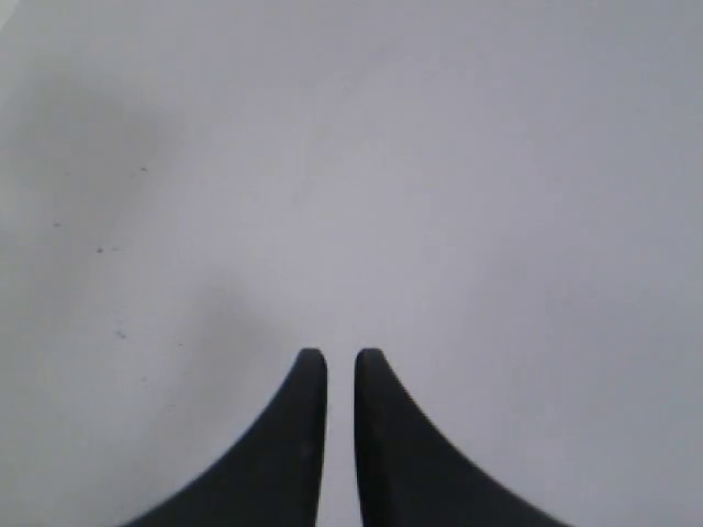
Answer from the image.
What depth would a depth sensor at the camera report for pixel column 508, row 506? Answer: 0.07 m.
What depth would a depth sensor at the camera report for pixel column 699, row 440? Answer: 0.40 m.
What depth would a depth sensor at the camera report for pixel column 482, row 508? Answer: 0.07 m.
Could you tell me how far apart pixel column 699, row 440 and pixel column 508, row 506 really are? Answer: 0.42 m.
